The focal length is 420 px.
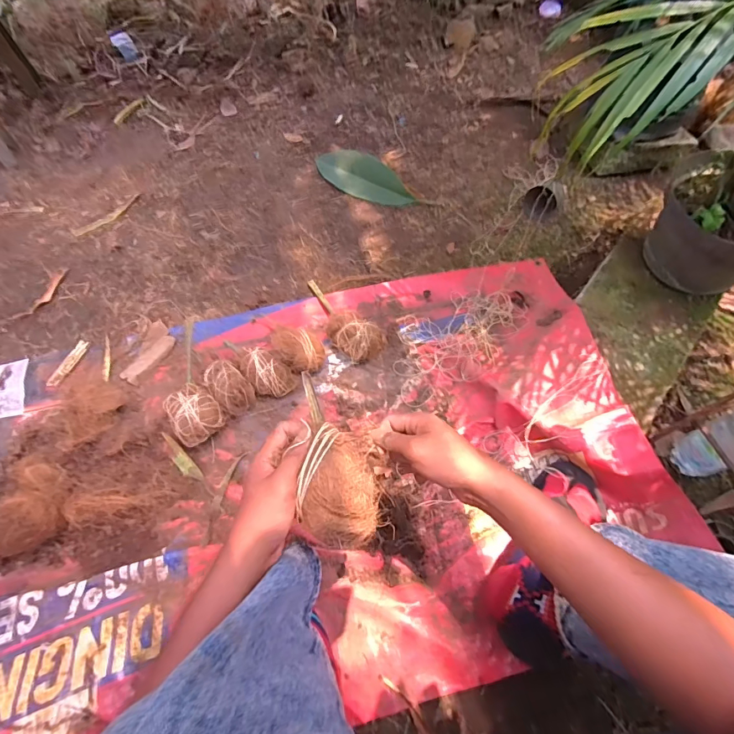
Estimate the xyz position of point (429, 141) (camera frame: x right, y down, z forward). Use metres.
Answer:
(0.171, -0.618, 1.146)

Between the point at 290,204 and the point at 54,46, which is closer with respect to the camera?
the point at 290,204

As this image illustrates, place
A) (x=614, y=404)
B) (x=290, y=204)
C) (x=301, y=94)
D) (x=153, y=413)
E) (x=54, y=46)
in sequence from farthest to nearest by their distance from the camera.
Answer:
(x=54, y=46) → (x=301, y=94) → (x=290, y=204) → (x=153, y=413) → (x=614, y=404)

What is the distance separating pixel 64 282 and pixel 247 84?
81.1cm

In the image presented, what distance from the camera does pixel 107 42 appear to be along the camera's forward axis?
139.5 cm

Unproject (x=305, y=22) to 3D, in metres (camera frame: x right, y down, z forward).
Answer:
(-0.206, -1.145, 1.390)

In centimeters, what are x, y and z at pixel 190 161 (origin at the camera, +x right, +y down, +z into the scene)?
(-47.2, -54.9, 111.8)

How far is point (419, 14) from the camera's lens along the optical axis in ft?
4.690

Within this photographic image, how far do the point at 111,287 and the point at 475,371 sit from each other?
807mm

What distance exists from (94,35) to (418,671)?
2016 mm

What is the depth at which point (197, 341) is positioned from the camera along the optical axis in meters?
0.840

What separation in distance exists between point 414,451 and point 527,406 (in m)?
0.348

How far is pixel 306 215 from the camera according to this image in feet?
3.369

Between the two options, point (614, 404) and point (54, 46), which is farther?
point (54, 46)

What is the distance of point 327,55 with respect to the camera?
1.330 m

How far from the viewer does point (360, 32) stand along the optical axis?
1.375 m

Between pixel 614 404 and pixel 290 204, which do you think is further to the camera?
pixel 290 204

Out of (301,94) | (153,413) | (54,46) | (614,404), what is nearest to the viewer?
(614,404)

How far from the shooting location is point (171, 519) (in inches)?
27.39

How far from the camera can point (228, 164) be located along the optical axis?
3.645ft

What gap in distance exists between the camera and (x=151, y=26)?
1417 mm

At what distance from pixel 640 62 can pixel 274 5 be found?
59.98 inches

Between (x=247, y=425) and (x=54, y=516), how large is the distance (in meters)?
0.310
